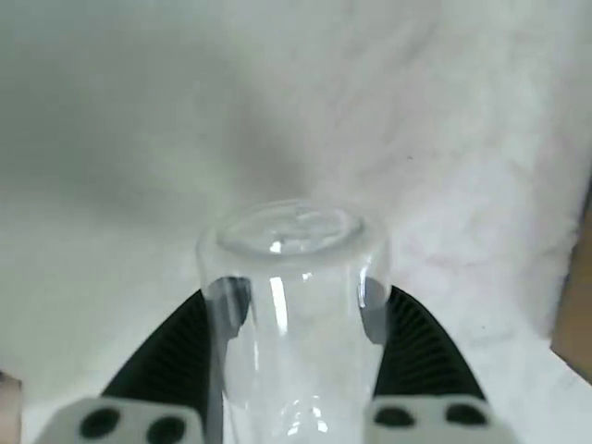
Question: Which sits in front relative to the camera, point <487, 349> or point <435, 15>?
Answer: Point <435, 15>

Question: Which sits in front relative to the camera, point <144, 283> or point <31, 46>?
Answer: Point <31, 46>

Question: Which sits in front relative to the camera, point <561, 425> or point <559, 50>?
Answer: Point <559, 50>

Question: Looking at this photo, what's the depth of point <98, 105>?
Answer: Approx. 11.8cm

